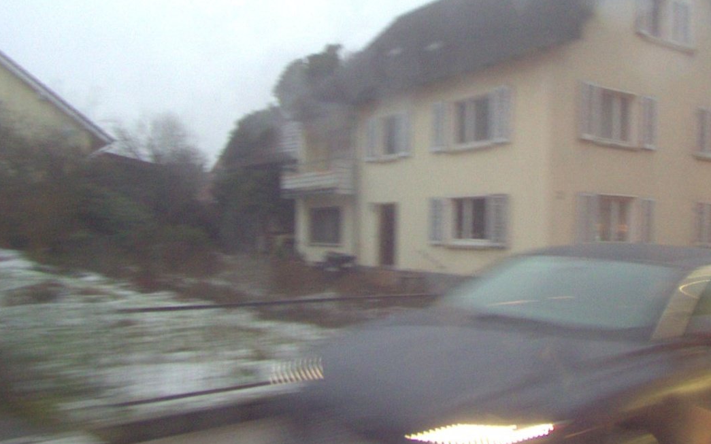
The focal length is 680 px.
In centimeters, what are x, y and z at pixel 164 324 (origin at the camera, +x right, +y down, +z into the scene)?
(-264, 137, 940)

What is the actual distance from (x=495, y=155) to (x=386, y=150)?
20.0 ft

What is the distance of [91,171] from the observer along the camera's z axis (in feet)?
91.4

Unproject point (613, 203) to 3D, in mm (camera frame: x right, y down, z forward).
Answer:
(6481, -436, 16841)

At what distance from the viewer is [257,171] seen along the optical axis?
27206 millimetres

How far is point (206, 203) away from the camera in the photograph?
1301 inches

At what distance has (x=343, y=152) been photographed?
24068 mm

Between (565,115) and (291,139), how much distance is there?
14374mm

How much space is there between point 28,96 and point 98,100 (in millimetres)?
18642

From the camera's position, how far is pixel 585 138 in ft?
51.1

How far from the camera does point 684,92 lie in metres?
17.7

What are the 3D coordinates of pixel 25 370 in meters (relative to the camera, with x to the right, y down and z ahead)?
(-3.19, 1.39, 6.57)

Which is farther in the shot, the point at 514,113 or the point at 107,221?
the point at 107,221

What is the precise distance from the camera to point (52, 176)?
23.1m

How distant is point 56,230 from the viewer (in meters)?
23.2

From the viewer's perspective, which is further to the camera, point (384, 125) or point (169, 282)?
point (384, 125)

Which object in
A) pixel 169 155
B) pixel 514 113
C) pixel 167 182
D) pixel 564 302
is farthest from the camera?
pixel 167 182

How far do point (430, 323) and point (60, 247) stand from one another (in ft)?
70.7

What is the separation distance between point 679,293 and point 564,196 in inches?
467

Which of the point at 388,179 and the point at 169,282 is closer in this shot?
the point at 169,282

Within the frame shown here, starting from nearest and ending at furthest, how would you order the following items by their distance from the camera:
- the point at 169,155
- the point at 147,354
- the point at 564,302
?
the point at 564,302, the point at 147,354, the point at 169,155

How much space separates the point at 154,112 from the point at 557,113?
2297 centimetres

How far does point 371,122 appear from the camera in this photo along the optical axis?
21.1 meters
